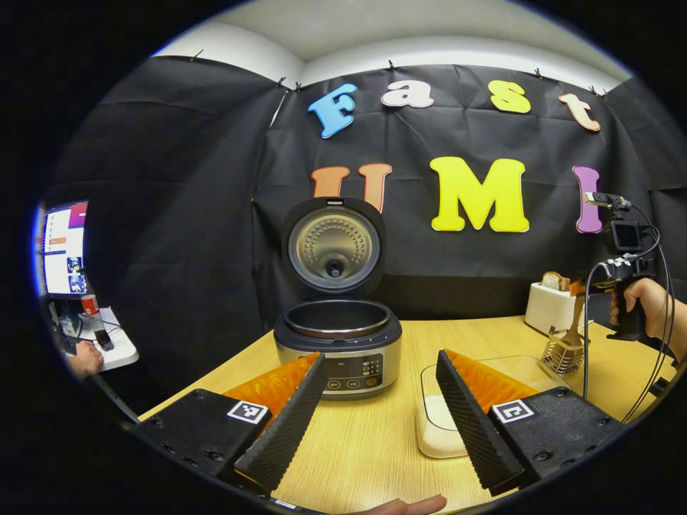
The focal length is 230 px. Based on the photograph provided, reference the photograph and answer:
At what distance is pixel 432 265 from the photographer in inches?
26.95

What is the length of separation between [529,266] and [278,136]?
3.941 feet

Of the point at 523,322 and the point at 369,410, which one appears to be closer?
the point at 369,410

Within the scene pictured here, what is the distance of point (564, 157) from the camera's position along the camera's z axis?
43.3cm

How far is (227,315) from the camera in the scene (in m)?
0.818

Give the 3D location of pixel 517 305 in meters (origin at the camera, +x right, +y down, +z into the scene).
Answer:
(0.597, 0.193, 0.603)

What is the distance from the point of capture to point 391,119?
0.734 metres

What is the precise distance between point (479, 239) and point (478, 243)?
0.052ft

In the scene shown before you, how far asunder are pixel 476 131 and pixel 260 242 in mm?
954

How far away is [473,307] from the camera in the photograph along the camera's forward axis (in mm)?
663

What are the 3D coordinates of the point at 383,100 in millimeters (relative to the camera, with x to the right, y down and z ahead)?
(126, -751, 729)

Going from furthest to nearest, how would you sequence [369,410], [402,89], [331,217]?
[402,89], [331,217], [369,410]

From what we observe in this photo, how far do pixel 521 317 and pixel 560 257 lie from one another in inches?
11.31

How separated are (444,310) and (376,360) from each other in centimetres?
51.3

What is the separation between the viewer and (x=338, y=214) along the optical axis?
1.437ft

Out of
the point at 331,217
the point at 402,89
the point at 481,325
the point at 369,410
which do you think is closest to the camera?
the point at 369,410

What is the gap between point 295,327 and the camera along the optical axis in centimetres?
33.5

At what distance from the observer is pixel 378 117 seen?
0.757 metres

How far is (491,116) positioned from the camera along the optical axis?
546 millimetres

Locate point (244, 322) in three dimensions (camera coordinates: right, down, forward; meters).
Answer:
(-0.430, 0.304, 0.863)

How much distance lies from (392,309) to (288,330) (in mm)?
496

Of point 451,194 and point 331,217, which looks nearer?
point 331,217

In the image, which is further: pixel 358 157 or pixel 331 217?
pixel 358 157
